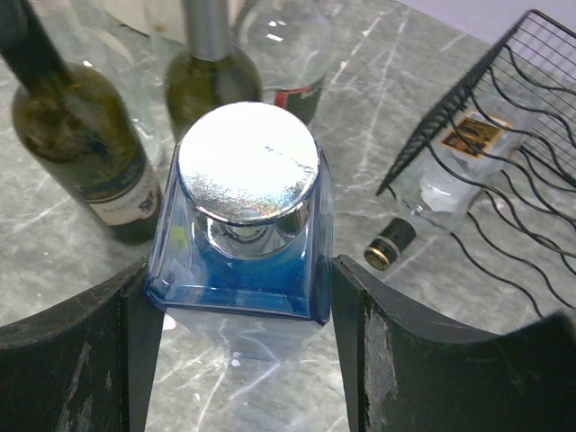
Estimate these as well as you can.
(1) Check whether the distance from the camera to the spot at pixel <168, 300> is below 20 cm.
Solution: Yes
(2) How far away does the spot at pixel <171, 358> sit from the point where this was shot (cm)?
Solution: 37.7 cm.
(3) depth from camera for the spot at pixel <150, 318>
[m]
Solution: Maybe 0.121 m.
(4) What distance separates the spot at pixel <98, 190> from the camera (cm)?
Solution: It's 29.1 cm away.
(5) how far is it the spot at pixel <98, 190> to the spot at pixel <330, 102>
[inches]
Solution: They're about 13.1 in apart.
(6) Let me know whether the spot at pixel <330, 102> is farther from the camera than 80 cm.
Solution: No
